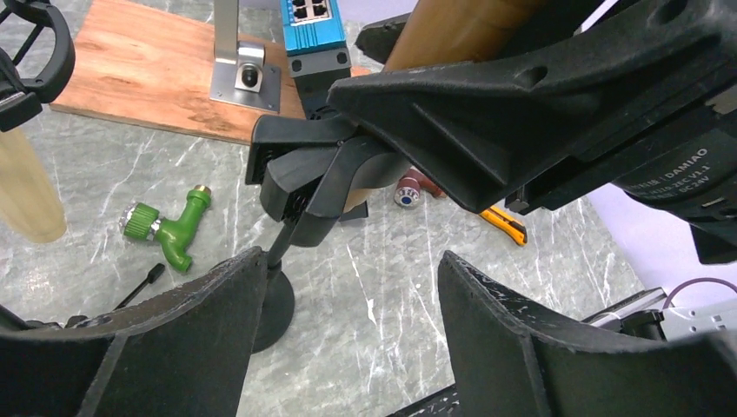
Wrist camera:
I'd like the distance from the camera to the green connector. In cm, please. ~39 cm.
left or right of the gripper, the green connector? Left.
